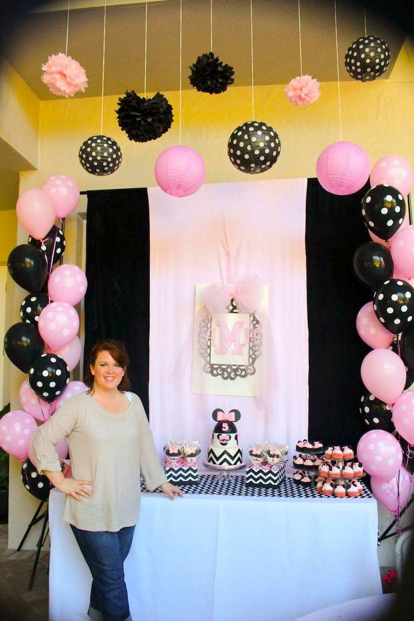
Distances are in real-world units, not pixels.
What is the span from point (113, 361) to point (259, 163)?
1.23 m

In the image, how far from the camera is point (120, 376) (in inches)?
85.0

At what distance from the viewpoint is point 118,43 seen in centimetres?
306

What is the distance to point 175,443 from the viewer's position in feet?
9.37

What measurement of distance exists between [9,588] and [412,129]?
12.4 feet

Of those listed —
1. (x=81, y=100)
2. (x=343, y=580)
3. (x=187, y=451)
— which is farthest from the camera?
(x=81, y=100)

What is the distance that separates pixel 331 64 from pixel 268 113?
19.6 inches

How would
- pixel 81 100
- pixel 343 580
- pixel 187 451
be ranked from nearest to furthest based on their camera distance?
1. pixel 343 580
2. pixel 187 451
3. pixel 81 100

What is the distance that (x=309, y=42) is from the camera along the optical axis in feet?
9.91

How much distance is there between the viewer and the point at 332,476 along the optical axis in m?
2.52

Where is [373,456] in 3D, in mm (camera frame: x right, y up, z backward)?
(833, -731, -2484)

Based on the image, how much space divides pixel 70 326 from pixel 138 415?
0.89m

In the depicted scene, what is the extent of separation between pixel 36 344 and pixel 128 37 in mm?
1926

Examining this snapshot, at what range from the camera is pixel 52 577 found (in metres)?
2.38

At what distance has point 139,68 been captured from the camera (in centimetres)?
332

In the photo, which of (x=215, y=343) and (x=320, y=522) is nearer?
(x=320, y=522)

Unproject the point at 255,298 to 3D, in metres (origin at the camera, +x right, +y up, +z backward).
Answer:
(0.30, 0.08, -3.02)

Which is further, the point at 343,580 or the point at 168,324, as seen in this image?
the point at 168,324

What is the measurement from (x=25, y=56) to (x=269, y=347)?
94.5 inches

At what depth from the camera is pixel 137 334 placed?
3232 mm

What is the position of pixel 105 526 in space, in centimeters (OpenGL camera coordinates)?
(-41, -88, -202)

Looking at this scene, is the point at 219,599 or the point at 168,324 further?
the point at 168,324

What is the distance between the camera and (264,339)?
3.09 metres
